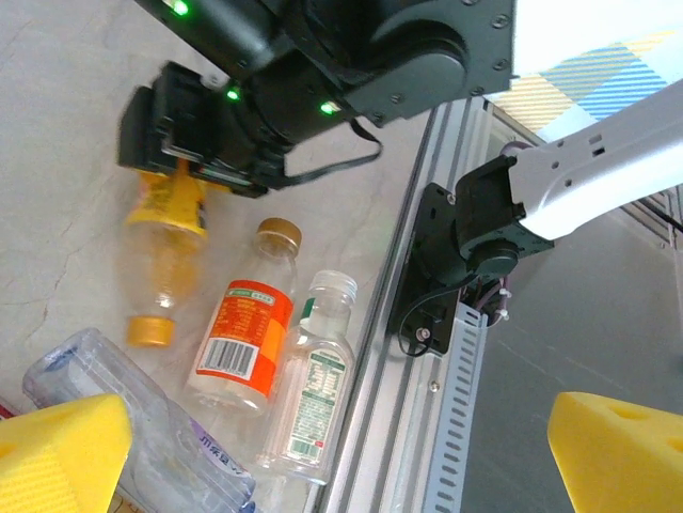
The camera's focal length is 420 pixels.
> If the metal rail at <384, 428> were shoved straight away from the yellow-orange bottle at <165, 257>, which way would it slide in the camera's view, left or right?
Right
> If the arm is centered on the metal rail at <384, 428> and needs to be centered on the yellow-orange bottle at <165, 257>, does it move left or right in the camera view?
Left
